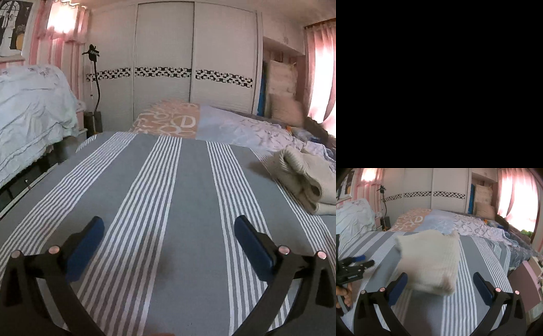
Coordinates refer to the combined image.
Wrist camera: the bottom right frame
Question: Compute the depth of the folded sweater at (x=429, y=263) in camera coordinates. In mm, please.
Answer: Close to 201 mm.

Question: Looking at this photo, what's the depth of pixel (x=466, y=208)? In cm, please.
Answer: Close to 199 cm.

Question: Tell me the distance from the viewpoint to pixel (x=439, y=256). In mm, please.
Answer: Maybe 223 mm.

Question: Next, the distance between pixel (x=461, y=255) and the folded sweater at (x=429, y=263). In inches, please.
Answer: Around 7 in, point to point.

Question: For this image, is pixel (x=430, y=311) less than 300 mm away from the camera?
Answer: Yep

